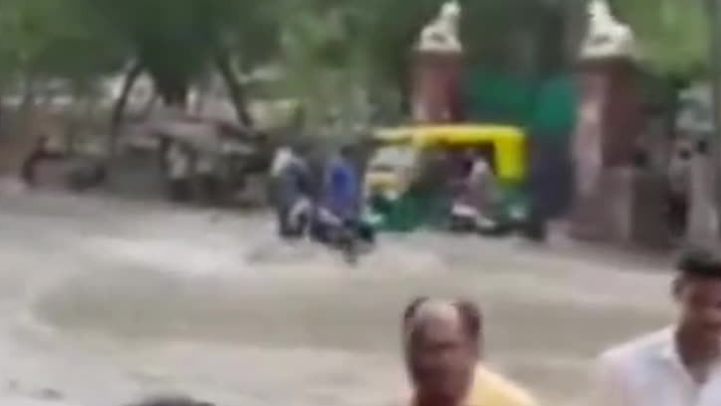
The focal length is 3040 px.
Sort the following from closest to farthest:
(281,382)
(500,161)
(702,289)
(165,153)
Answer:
1. (702,289)
2. (281,382)
3. (500,161)
4. (165,153)

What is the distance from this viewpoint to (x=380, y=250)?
32.3m

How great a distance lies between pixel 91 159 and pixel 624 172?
18.4 meters

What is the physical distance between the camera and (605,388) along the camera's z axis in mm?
6608

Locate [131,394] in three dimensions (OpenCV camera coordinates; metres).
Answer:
(-1.16, 0.97, 15.43)

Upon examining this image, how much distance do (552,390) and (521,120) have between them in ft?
88.8

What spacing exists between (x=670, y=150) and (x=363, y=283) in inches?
530

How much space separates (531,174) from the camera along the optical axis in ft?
130

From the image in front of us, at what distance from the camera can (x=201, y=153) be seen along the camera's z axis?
47384 millimetres

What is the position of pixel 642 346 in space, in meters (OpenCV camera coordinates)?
(0.59, 0.30, 6.35)

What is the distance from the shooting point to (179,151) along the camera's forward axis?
48.2 meters

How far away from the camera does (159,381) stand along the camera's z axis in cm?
1667

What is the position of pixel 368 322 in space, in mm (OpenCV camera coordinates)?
(56, 836, 21380)

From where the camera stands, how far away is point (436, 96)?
43.3 metres

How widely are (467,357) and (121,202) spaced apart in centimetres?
4206

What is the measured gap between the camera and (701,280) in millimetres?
6050

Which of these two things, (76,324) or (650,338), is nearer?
(650,338)

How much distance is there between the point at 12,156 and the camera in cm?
5526

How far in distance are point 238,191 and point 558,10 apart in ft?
18.8

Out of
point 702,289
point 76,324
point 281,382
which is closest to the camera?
point 702,289

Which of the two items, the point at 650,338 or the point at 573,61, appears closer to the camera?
the point at 650,338

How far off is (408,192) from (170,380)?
2029 cm

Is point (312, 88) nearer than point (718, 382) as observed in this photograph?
No
